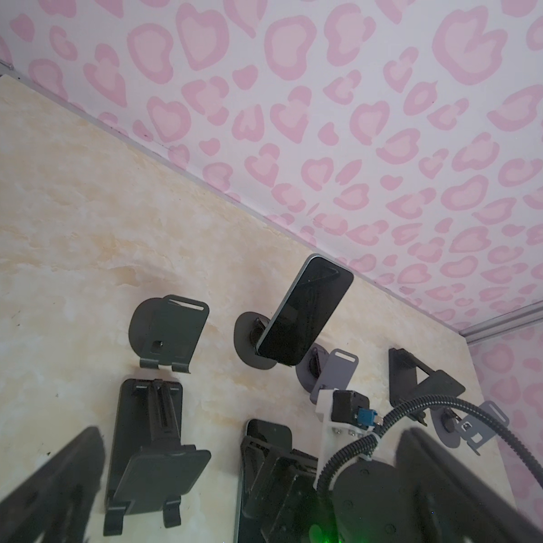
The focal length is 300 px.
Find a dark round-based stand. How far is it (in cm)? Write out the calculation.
Position in the image: (246, 347)
Edge pixels: (248, 312), (257, 368)
Apparent size = √((257 − 248)² + (368 − 312)²) = 57 px
Real size ≈ 8.1 cm
Distance = focal length × real size ÷ apparent size = 300 × 8.1 ÷ 57 = 42.6 cm
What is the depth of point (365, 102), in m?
0.455
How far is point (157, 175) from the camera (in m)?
0.512
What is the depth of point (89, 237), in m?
0.401
